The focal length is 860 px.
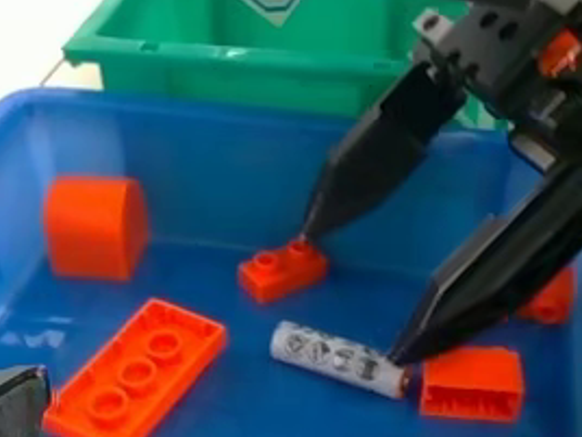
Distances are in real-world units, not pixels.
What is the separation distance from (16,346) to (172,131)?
0.096 metres

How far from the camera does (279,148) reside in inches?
12.41

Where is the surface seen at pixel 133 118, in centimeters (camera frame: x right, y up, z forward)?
(-5.8, 3.6, 32.1)

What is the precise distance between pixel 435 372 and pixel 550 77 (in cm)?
9.3

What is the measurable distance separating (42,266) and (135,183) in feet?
0.160

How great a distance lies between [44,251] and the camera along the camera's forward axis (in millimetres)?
333

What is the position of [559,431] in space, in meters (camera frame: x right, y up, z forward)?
(0.083, -0.066, 0.259)

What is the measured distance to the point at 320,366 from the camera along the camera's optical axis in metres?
0.278

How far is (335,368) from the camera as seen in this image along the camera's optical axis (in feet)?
0.904

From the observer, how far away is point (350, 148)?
297 millimetres

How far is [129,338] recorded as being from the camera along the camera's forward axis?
284mm

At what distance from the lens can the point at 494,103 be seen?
0.254m

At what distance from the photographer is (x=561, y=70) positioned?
0.802ft

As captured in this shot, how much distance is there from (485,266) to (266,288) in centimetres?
9.2

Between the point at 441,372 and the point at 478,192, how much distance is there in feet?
0.243

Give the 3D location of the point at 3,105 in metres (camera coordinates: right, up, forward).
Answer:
(-0.105, 0.041, 0.317)

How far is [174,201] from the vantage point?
0.335 metres
